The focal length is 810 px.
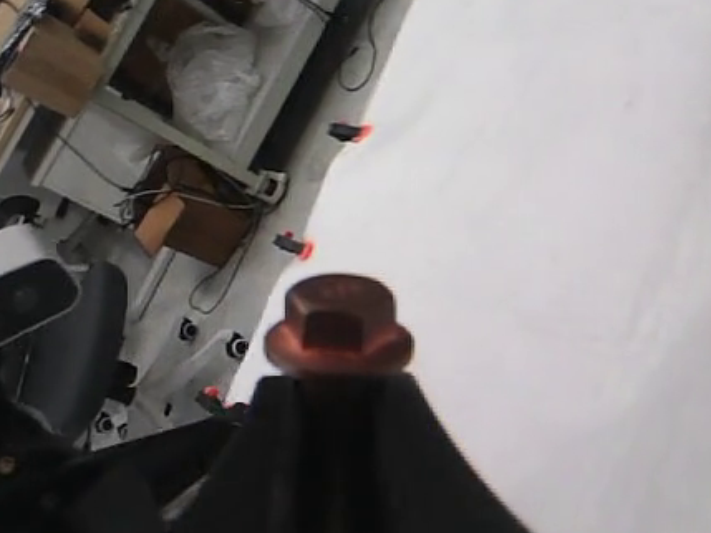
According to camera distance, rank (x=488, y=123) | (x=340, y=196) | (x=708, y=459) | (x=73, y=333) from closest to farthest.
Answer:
(x=708, y=459) < (x=488, y=123) < (x=340, y=196) < (x=73, y=333)

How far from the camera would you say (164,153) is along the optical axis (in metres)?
2.468

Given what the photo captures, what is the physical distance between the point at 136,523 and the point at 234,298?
2220mm

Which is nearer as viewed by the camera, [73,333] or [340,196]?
[340,196]

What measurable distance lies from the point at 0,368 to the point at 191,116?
2.412 meters

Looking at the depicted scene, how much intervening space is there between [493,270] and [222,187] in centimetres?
199.2

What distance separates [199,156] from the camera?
2.330 meters

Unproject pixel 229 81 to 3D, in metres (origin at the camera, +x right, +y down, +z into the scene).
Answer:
(-0.387, -0.566, 2.463)

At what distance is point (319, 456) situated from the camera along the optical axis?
11.2 centimetres

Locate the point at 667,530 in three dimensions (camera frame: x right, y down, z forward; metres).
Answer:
(0.140, 0.118, 0.390)

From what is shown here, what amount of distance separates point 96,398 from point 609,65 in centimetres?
163.9

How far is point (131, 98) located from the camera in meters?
2.658

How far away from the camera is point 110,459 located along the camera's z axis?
195mm

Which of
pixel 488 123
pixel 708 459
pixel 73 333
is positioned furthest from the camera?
pixel 73 333

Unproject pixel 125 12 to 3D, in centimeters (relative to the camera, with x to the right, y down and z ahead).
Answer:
(-60.9, -67.1, 210.0)

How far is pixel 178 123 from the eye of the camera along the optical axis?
2.600m

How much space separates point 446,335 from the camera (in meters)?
0.554

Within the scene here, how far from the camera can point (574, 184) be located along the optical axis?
0.518 m

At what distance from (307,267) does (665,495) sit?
39.3 cm

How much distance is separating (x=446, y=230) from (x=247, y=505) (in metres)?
0.521

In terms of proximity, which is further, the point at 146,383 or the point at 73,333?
the point at 146,383

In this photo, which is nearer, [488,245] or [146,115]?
[488,245]

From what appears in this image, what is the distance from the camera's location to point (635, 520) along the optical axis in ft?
1.324
